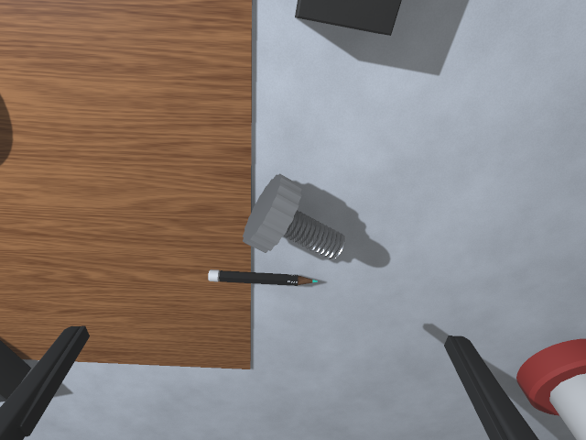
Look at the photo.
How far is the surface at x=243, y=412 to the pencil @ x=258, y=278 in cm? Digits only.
21.2

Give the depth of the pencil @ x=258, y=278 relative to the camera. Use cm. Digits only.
25.3

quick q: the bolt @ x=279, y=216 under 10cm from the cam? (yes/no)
no

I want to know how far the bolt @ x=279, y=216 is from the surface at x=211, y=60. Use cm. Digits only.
9.5

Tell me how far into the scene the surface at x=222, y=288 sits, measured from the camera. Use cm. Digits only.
26.9

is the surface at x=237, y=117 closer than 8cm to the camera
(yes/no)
no

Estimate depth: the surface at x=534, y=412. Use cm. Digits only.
37.9

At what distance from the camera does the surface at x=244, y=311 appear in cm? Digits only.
28.3

